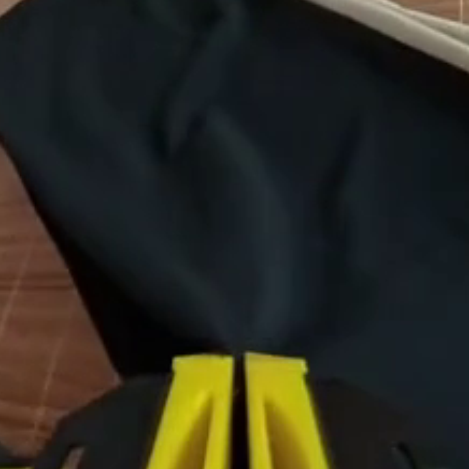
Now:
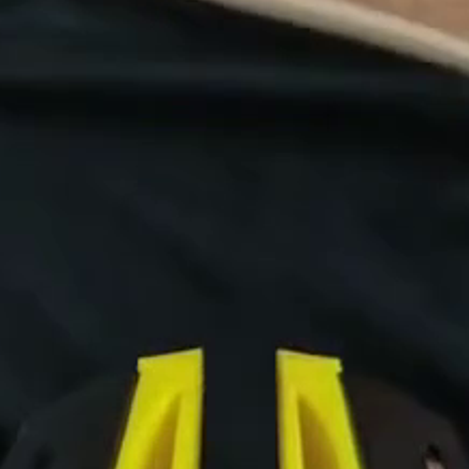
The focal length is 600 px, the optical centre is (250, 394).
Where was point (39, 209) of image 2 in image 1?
[200, 234]
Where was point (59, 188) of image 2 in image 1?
[220, 215]
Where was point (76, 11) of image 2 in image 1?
[245, 36]
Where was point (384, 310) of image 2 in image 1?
out of view
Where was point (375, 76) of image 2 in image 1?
out of view
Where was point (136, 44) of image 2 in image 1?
[302, 77]
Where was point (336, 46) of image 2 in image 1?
out of view
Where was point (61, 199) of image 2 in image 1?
[221, 226]
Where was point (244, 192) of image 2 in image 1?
[396, 244]
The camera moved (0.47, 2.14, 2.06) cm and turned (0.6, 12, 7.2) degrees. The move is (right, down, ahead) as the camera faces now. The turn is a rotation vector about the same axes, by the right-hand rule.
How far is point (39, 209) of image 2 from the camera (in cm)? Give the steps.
Same point in image 1: (200, 234)
Lens distortion: too large to triangulate
Depth ≈ 33.4 cm
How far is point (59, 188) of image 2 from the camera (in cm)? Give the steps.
Same point in image 1: (220, 215)
Lens distortion: too large to triangulate
Depth ≈ 33.5 cm
